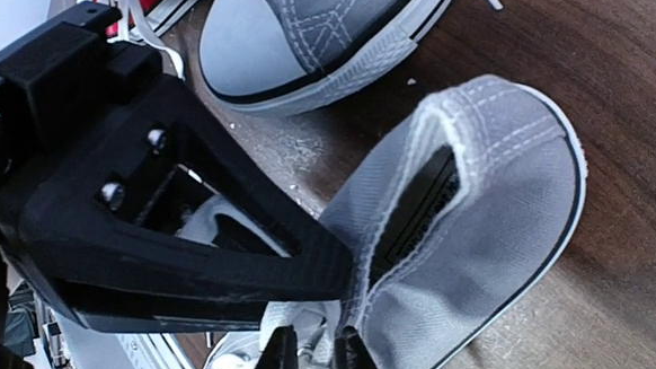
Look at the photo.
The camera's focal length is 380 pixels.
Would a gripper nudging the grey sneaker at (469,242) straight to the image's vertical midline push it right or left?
left
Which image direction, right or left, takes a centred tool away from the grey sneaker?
left
